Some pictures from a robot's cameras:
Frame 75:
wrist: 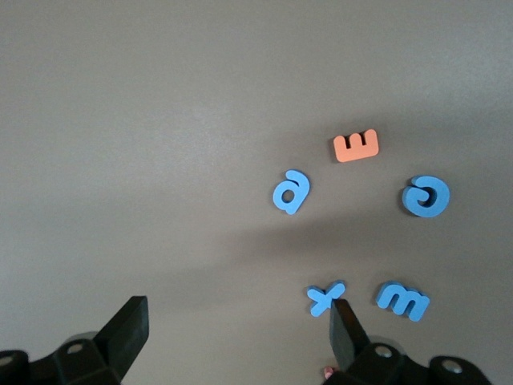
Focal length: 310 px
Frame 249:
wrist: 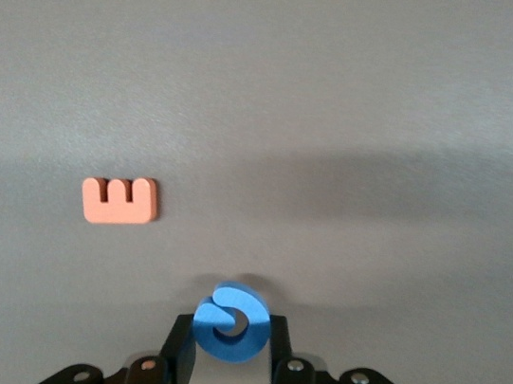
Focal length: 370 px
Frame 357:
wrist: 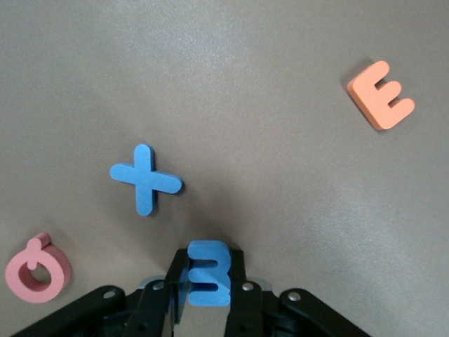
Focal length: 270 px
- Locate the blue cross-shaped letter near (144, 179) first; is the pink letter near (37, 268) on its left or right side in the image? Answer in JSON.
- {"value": "left"}
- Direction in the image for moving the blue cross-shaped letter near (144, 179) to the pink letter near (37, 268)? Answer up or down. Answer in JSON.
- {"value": "down"}
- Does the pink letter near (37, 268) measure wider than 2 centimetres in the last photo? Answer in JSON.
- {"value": true}
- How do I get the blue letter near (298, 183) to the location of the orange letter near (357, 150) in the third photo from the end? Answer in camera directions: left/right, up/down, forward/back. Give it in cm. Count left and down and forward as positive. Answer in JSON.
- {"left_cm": -4.4, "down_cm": -2.6, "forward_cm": -1.1}
